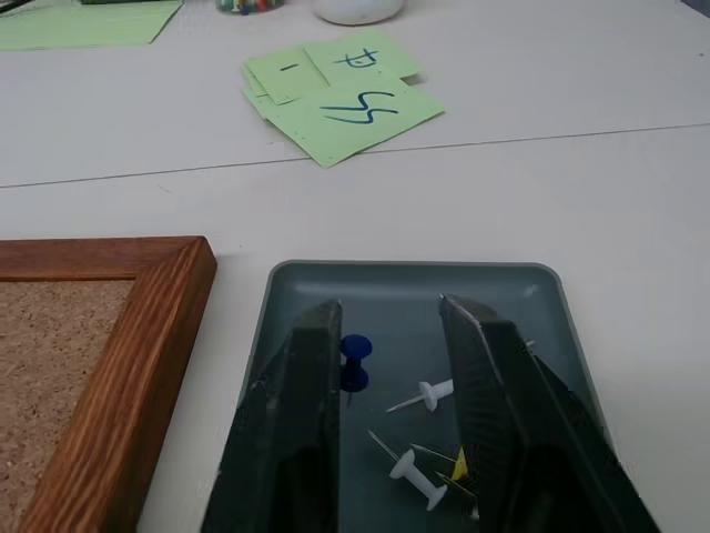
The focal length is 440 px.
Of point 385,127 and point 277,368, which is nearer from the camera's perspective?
point 277,368

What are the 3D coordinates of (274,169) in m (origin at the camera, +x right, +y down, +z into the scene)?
(-0.038, -0.049, 0.221)

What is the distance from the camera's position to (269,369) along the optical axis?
0.071 m

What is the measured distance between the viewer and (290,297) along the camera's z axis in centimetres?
16.2

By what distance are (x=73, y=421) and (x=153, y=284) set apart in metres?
0.047

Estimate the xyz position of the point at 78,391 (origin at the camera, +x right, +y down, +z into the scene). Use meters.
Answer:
(-0.079, 0.036, 0.125)

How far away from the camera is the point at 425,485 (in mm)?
113

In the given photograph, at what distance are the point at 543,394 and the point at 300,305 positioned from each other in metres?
0.107

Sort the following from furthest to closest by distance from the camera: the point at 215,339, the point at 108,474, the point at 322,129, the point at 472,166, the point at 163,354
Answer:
1. the point at 322,129
2. the point at 472,166
3. the point at 215,339
4. the point at 163,354
5. the point at 108,474

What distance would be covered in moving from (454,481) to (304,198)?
0.134 m

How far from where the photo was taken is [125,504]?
0.359 ft

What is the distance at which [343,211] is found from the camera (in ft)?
0.647

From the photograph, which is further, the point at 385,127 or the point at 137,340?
the point at 385,127

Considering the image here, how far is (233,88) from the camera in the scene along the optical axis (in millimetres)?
279

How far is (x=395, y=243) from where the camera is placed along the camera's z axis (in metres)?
0.183

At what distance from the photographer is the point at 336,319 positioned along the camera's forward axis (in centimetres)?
8.6

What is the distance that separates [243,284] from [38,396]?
7.3cm

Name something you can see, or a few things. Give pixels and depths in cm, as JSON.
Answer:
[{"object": "small flat dark-grey tray", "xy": [531, 292], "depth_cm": 15.7}]
